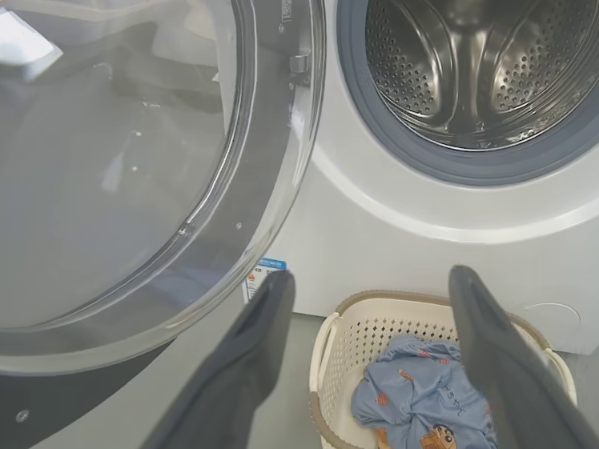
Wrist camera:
**Question:** Is the surface at [574, 282] at less than 0.2 m from the camera? Write 1 for yes and 0 for no.
**Answer:** 0

**Question:** Give an estimate of the distance between the surface at [416, 133] and the surface at [300, 229]. [metres]
**Answer:** approximately 0.200 m

**Question:** Say which is nearer to the lens: the surface at [416, 133] or the surface at [300, 229].
**Answer:** the surface at [416, 133]

**Question:** need distance the surface at [512, 230] to the surface at [482, 186]
[metres]
**Answer:** approximately 0.075 m

**Question:** The surface at [512, 230] — depth, in metres?
**Answer:** approximately 0.477 m

**Question:** Depth of the surface at [482, 186] from the viewer, in metres?
**Answer:** approximately 0.462 m

**Question:** How far does the surface at [411, 261] lie from the point of view of this shot, in metres?
**Answer:** approximately 0.535 m

